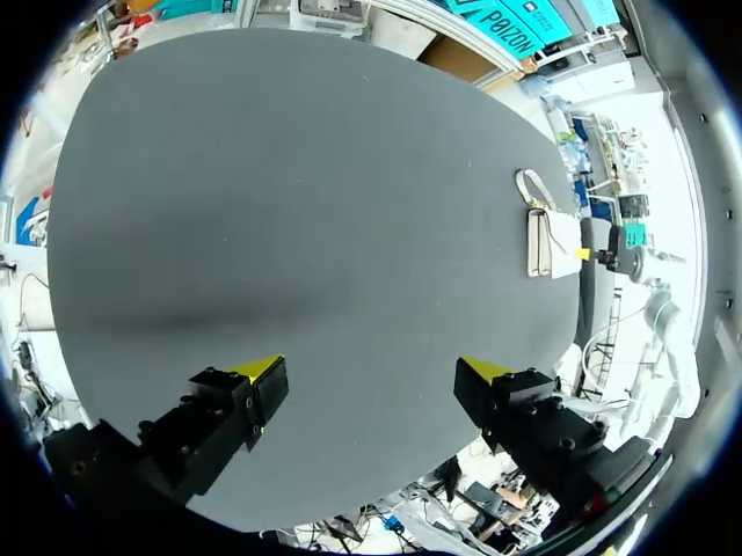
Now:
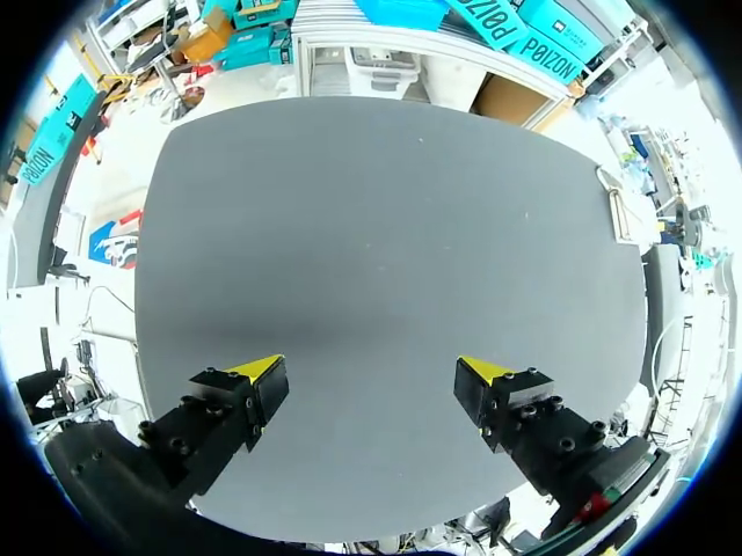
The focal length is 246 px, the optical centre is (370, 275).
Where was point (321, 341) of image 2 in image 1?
[255, 303]
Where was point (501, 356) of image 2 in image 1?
[450, 309]
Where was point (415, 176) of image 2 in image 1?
[360, 116]
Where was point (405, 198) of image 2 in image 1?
[348, 138]
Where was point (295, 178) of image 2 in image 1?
[224, 115]
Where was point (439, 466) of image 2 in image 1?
[398, 429]
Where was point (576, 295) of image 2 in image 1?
[519, 251]
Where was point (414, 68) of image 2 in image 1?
[361, 22]
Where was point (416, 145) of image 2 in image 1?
[363, 86]
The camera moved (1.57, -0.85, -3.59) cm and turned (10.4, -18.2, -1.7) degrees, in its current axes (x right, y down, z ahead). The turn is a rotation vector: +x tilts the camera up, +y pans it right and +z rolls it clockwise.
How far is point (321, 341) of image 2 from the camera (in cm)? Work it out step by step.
Same point in image 1: (255, 303)
Lens distortion: too large to triangulate
Estimated depth ≈ 25.3 cm
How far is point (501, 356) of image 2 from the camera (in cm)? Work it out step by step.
Same point in image 1: (450, 309)
Lens distortion: too large to triangulate
Estimated depth ≈ 28.1 cm
